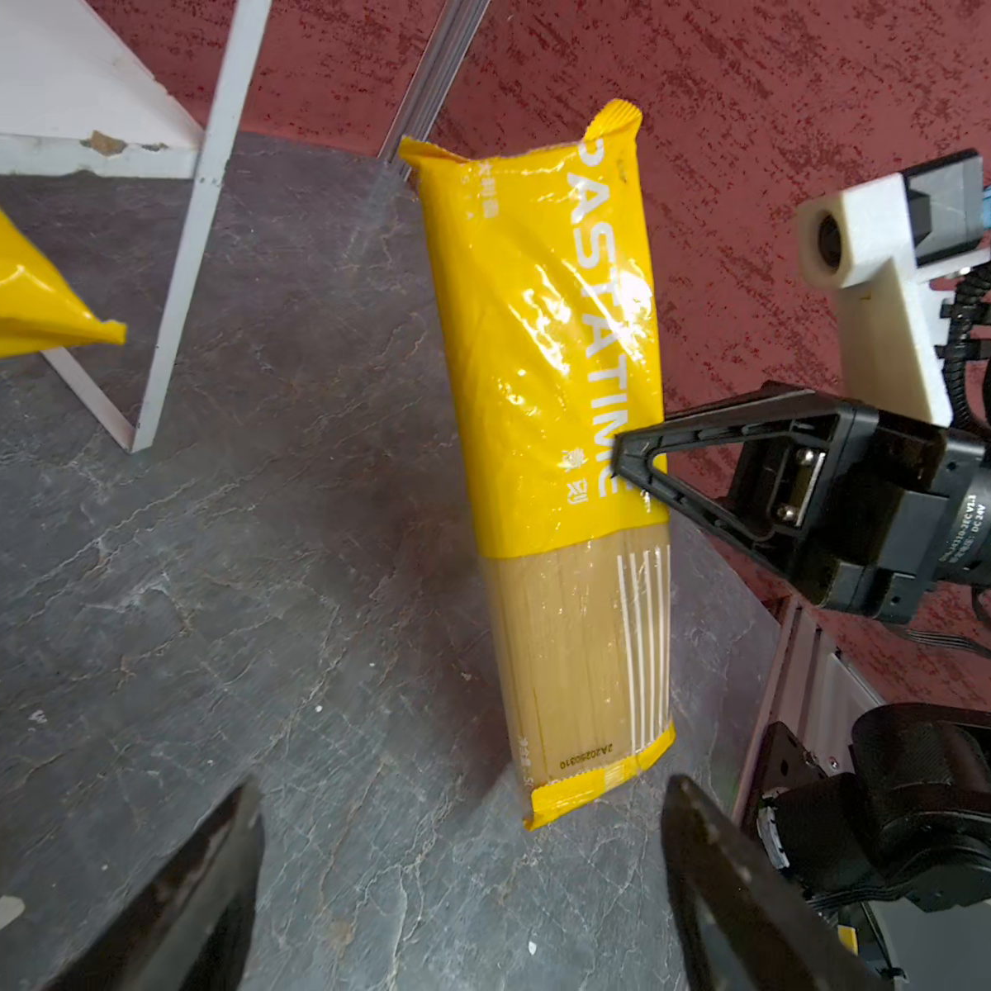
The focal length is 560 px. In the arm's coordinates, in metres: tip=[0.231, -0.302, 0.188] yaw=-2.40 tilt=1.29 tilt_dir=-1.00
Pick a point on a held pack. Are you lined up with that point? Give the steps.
Held pack: at (552, 343)
Spot straight below the gripper: (202, 962)
Offset right in the image: about 0.036 m
Offset up in the image: about 0.155 m
Image right, in the arm's axes = (cos(yaw), sin(yaw)) = (cos(-2.40), sin(-2.40)) = (-0.737, -0.675)
Image up, in the arm's axes = (-sin(yaw), cos(yaw)) = (0.675, -0.737)
Move = offset right * image right + offset up * image up = 0.036 * (-0.737, -0.675) + 0.155 * (0.675, -0.737) = (0.078, -0.139) m
New position = tip + move = (0.231, -0.302) + (0.078, -0.139) = (0.309, -0.441) m
Distance to move = sqrt(0.078^2 + (-0.139)^2) = 0.159 m
Lined up (within 0.02 m)? 0.159 >= 0.02, so no
